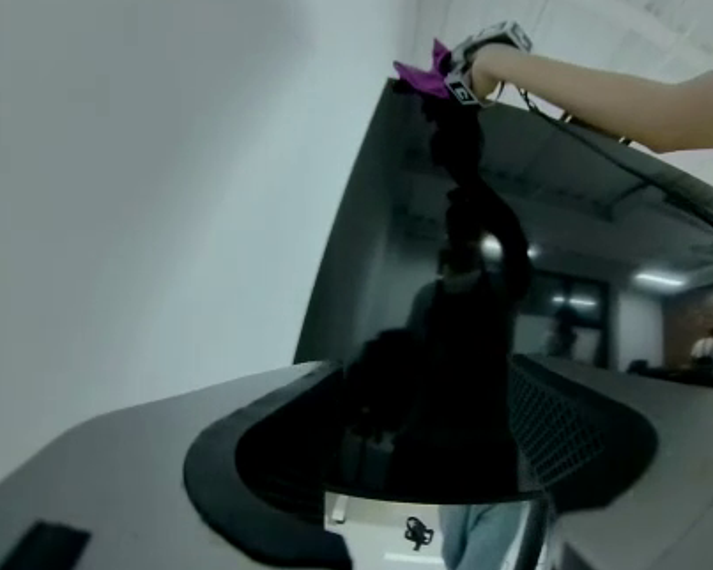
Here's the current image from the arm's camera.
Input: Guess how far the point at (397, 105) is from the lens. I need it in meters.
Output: It's 0.456 m away.
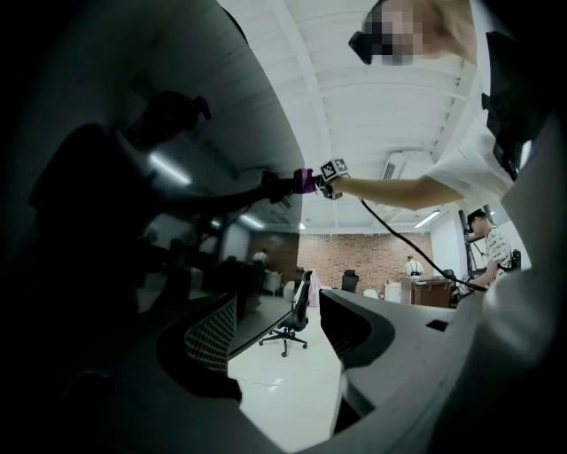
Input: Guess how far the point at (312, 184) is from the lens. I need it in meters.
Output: It's 0.579 m away.
